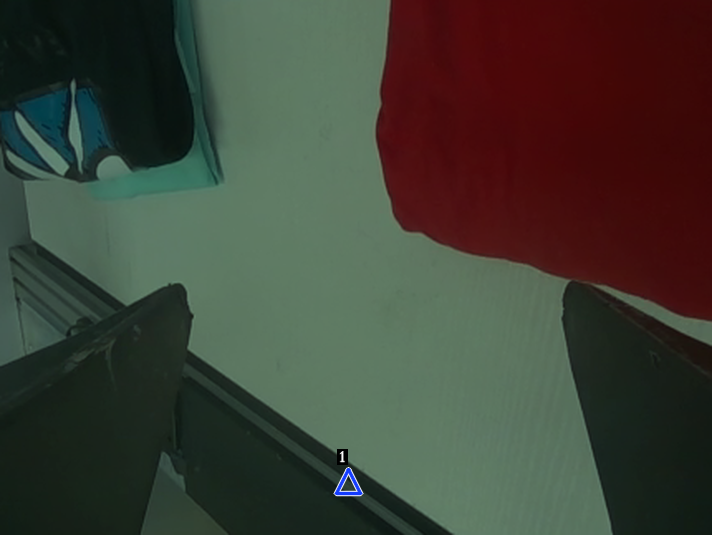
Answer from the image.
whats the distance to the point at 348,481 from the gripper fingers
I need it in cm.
roughly 35.4cm

